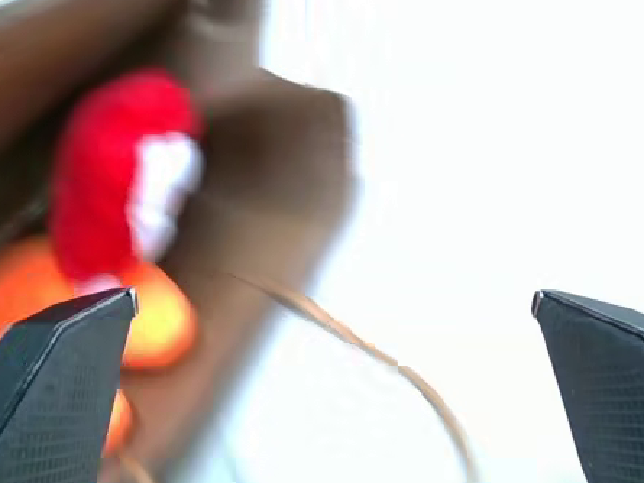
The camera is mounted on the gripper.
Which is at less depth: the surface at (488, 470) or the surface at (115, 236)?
the surface at (488, 470)
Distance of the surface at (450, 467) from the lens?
15.7 cm
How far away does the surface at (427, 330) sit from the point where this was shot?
18.6 cm
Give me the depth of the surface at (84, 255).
18.8 cm
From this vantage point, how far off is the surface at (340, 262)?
21.7 cm
